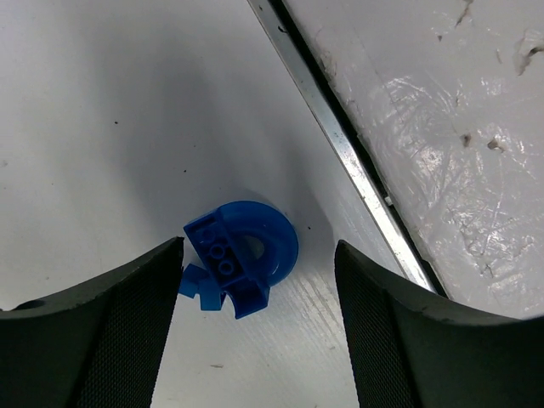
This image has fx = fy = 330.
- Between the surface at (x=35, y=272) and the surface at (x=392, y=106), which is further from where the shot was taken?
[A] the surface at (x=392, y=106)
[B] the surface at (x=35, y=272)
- B
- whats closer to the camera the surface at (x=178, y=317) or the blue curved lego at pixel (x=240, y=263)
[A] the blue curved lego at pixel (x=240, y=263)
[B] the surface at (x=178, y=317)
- A
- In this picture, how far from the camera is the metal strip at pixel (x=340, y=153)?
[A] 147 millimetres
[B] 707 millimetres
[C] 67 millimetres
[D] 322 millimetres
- A
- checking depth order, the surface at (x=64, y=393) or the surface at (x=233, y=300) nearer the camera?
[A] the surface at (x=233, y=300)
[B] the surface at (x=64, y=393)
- B
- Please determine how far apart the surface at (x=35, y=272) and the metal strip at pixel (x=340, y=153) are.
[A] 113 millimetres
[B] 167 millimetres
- B
